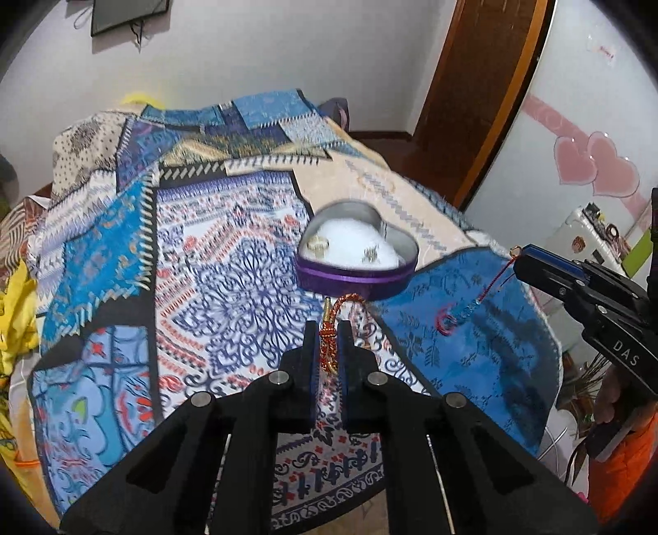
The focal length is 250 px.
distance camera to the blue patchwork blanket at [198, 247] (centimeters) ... 20.9
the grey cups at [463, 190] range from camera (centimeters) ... Not in this picture
